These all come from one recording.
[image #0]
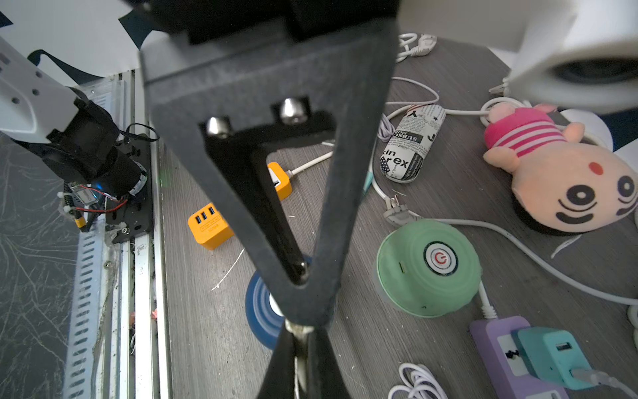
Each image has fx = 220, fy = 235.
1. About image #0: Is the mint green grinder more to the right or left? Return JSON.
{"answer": "right"}
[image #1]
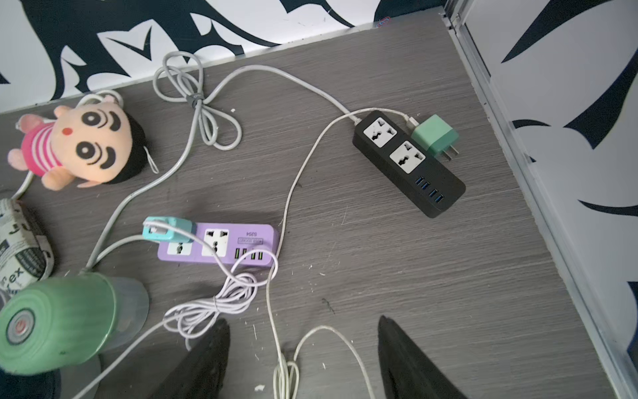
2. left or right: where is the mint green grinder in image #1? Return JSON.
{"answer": "left"}
